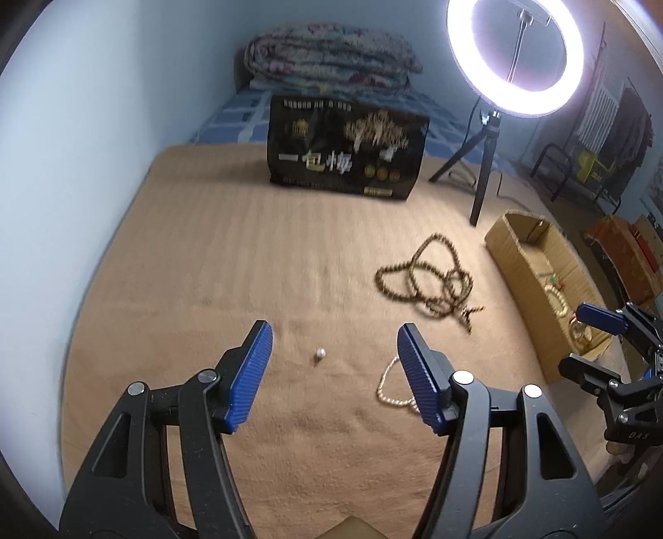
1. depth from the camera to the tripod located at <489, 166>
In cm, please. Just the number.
35.6
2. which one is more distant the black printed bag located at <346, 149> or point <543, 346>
black printed bag located at <346, 149>
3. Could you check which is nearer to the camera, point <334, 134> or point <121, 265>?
point <121, 265>
